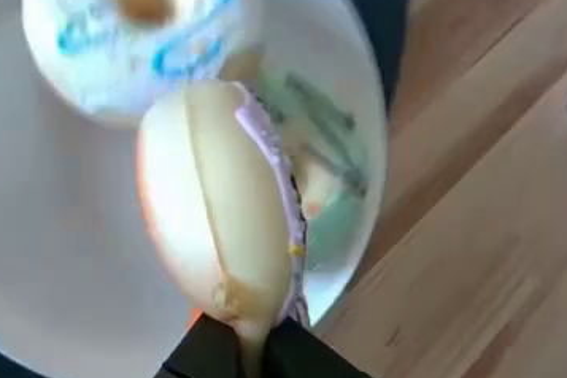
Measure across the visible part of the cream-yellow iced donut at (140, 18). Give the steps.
Real size ~ 7.6 cm
Edge pixels: (27, 38), (261, 38)
Size in pixels = 261 - 27 = 234 px
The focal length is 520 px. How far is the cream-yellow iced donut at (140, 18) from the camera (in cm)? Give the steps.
Depth = focal length * real size / size in pixels = 520 * 7.6 / 234 = 16.9 cm
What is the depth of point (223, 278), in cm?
9.2
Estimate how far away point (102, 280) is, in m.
0.202
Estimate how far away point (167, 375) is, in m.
0.073
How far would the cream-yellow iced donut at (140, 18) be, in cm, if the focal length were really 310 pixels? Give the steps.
Depth = focal length * real size / size in pixels = 310 * 7.6 / 234 = 10.1 cm
